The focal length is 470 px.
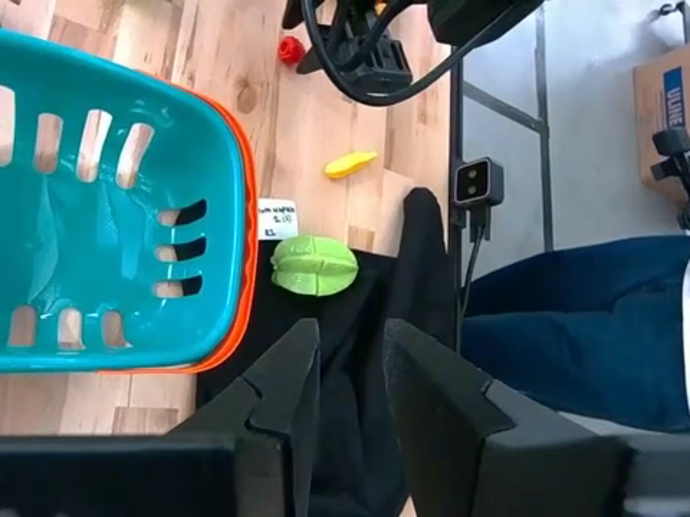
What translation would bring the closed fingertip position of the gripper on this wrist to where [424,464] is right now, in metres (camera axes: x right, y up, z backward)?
(0.010, -0.014, 0.032)

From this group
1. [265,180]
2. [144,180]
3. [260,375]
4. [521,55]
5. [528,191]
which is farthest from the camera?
[521,55]

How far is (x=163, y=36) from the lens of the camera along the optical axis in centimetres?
37.0

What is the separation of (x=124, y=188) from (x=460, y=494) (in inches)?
13.02

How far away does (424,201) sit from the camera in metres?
0.488

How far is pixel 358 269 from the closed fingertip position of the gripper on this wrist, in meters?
0.311

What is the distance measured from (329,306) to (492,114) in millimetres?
2002

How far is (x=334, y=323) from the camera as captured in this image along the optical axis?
395 mm

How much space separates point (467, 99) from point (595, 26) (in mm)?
1533

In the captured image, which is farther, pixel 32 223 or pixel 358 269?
pixel 358 269

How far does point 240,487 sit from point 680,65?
394.8 cm

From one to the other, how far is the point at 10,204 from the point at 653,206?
3.465 m

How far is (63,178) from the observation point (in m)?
0.310

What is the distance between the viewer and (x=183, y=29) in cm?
38.1

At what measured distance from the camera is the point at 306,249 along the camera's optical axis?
0.375 metres

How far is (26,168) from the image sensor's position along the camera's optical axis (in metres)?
0.297

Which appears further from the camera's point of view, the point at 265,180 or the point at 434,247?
the point at 434,247

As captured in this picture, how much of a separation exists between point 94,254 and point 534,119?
2.414 meters

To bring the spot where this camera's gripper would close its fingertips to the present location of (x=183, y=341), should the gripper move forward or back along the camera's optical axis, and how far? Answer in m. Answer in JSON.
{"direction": "forward", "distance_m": 0.162}

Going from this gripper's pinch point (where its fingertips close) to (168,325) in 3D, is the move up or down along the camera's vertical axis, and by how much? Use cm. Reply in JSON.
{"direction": "down", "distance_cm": 2.5}

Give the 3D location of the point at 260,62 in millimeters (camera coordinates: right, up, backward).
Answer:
(-77, 179, -421)

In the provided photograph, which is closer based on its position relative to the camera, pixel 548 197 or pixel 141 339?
pixel 141 339

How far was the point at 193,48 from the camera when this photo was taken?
384mm

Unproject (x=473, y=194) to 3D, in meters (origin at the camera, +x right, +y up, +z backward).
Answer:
(0.137, 0.069, -0.511)

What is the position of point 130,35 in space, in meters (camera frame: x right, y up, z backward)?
(-0.168, 0.175, -0.354)

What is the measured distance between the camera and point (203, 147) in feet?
0.980

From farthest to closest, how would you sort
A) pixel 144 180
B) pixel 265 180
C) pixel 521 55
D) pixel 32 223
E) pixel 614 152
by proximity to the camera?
pixel 614 152 > pixel 521 55 > pixel 265 180 > pixel 144 180 > pixel 32 223
